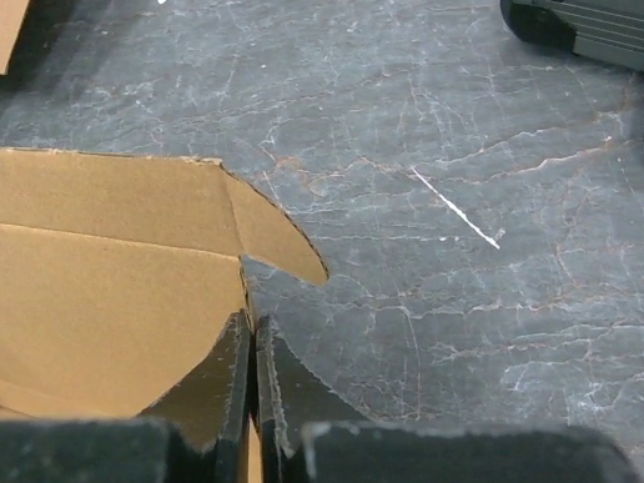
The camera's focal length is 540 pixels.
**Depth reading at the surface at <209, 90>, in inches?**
15.1 inches

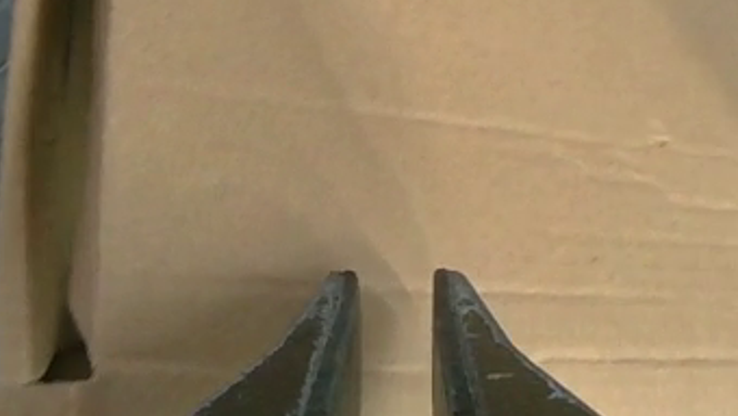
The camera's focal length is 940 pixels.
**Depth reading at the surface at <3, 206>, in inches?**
6.9 inches

